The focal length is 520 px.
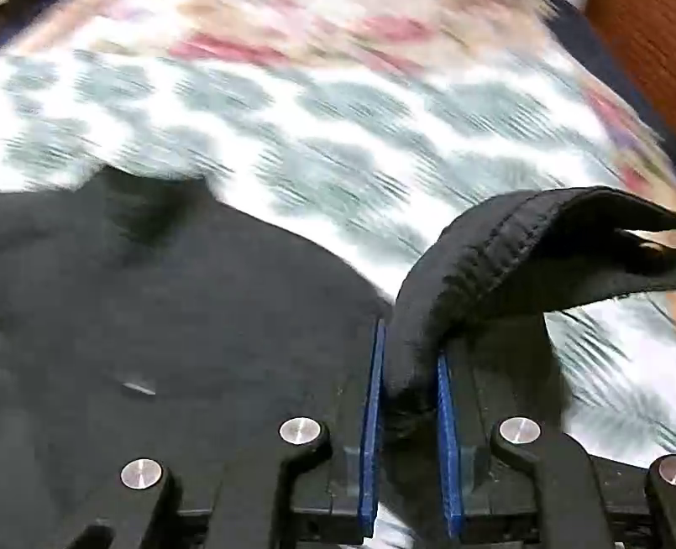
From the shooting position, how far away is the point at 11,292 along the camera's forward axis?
41.9cm

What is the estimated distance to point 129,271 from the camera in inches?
18.58

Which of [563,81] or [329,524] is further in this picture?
[563,81]

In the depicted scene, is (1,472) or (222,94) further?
(222,94)

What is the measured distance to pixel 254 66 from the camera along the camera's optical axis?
880mm

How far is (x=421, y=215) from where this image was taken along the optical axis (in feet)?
1.847

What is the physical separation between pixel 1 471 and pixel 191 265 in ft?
0.847

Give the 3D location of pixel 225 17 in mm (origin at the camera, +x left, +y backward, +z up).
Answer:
(273, -1084, 575)

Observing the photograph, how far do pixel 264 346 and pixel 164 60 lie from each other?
71.3cm

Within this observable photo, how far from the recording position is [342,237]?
53.8cm

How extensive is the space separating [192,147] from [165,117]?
0.112 metres

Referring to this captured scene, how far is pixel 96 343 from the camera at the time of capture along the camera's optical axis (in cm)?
40.4

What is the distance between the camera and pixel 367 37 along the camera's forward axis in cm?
102.9

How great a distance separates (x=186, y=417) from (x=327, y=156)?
1.306ft

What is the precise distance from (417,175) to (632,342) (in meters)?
0.324

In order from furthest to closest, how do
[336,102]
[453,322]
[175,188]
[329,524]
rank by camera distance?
[336,102] > [175,188] > [453,322] > [329,524]

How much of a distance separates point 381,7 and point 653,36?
648 millimetres

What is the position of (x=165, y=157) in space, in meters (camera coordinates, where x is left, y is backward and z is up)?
(0.223, -0.638, 0.143)

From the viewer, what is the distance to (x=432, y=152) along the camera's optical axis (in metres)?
0.661

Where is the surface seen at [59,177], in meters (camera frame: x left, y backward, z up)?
(0.356, -0.592, 0.110)

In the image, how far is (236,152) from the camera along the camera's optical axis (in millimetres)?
654

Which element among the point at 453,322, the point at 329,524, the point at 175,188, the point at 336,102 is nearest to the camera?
the point at 329,524

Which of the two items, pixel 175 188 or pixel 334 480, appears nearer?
pixel 334 480
